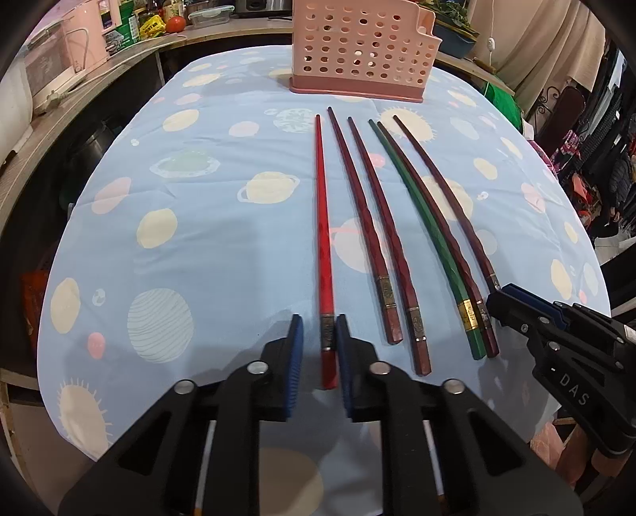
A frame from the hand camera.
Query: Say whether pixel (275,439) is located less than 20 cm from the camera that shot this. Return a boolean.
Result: True
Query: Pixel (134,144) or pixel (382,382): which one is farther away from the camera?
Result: pixel (134,144)
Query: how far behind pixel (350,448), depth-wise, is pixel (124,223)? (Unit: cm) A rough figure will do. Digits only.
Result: 5
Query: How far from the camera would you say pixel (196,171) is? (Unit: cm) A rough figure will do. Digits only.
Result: 17
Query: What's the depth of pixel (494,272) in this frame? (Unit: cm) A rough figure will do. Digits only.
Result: 15
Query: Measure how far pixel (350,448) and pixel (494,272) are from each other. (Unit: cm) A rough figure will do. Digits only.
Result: 15
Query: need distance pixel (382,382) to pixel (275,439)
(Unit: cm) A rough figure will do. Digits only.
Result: 7
